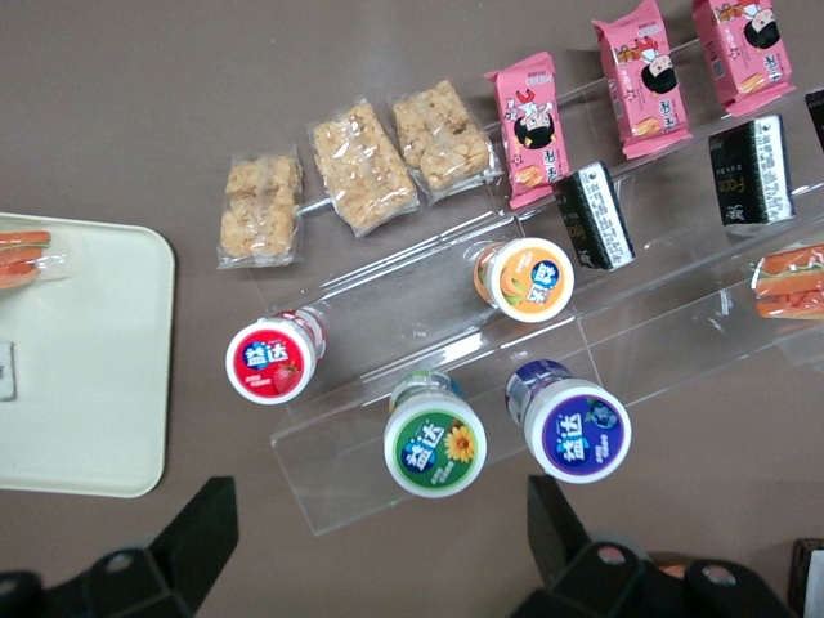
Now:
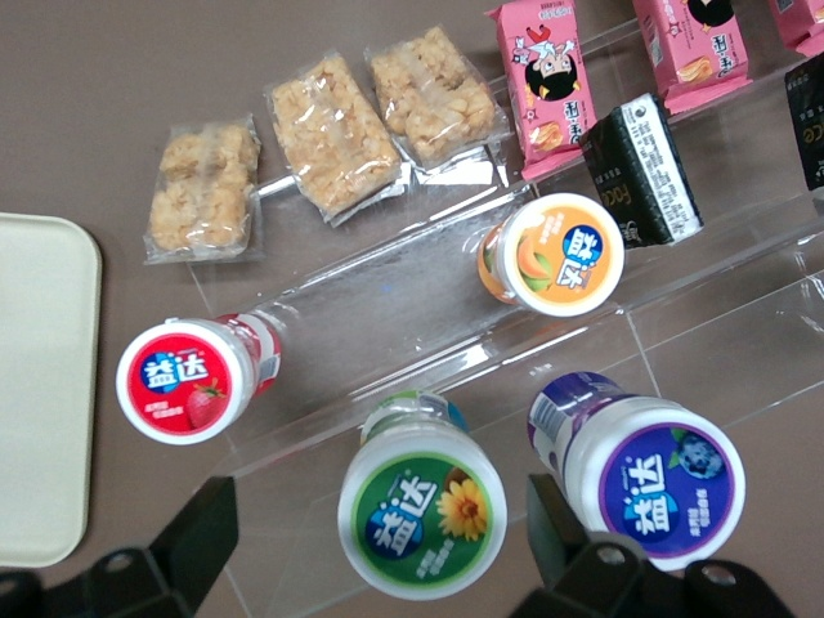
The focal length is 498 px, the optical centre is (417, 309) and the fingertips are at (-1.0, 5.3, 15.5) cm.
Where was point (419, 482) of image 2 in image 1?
[434, 427]
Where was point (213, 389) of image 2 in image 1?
[291, 367]
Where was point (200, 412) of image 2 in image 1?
[282, 383]
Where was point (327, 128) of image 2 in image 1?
[358, 161]
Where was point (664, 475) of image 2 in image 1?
[582, 426]
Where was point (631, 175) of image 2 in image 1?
[585, 220]
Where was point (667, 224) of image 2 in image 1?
[609, 256]
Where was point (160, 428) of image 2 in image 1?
[255, 393]
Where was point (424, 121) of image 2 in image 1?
[435, 161]
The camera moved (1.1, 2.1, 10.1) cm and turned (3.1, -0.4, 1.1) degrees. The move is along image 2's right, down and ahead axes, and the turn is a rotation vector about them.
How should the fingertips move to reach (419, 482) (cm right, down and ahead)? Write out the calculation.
In image 1: (434, 427)
Lens distortion: small
With the camera's turn undone = (434, 427) rotated by (-3.1, 0.4, -1.1) degrees = (440, 456)
Shift in y = 456 - 482 = -26 px
Pixels from centre = 456 - 309 = 147 px
Depth = (focal length · move down - pixels from centre · move ahead) / shift = (498 · 2.1 - 147 · 10.1) / (-26) = (1045.8 - 1484.7) / (-26) = -438.9 / (-26) = 16.9 cm
Right of the camera = (x - centre x) · depth / focal length = (419 - 417) · 16.9 / 498 = 0.1 cm
Down from the camera = (y - centre y) · depth / focal length = (482 - 309) · 16.9 / 498 = 5.9 cm
From the fingertips = (right, down, depth) - fingertips = (0.1, 5.9, 16.9) - (-1.0, 5.3, 15.5) = (1.1, 0.6, 1.4) cm
Between the fingers? maybe
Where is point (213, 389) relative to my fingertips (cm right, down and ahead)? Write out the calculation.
In image 1: (291, 367)
Lens distortion: small
With the camera's turn undone = (291, 367) rotated by (-3.1, 0.4, -1.1) degrees = (295, 397)
Shift in x = 295 - 213 = 82 px
Pixels from centre = 295 - 417 = -122 px
Depth = (focal length · move right - pixels from centre · move ahead) / shift = (498 · 1.1 - (-122) · 10.1) / 82 = (547.8 - (-1232.2)) / 82 = 1780 / 82 = 21.7 cm
Right of the camera = (x - centre x) · depth / focal length = (213 - 417) · 21.7 / 498 = -8.9 cm
Down from the camera = (y - centre y) · depth / focal length = (389 - 309) · 21.7 / 498 = 3.5 cm
From the fingertips = (right, down, depth) - fingertips = (-8.9, 3.5, 21.7) - (-1.0, 5.3, 15.5) = (-7.9, -1.8, 6.2) cm
Between the fingers? no
